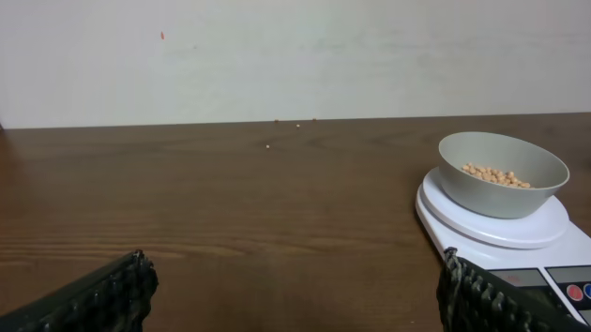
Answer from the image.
Estimate the distance between the camera and point x=557, y=168.
297 mm.
am i right that point x=286, y=226 is further from camera than point x=259, y=25
Answer yes or no.
No.
In this image, is point x=128, y=69 over 1100 mm away from the camera? Answer yes or no.
No.
So how far away from us is point x=371, y=48 in this picture?
546 mm.
Say the depth of point x=136, y=141.
528 mm.
What depth would a depth sensor at the camera report for point x=372, y=86?
584 mm.
Between point x=286, y=226 and point x=371, y=48, how far is it?
376 mm.
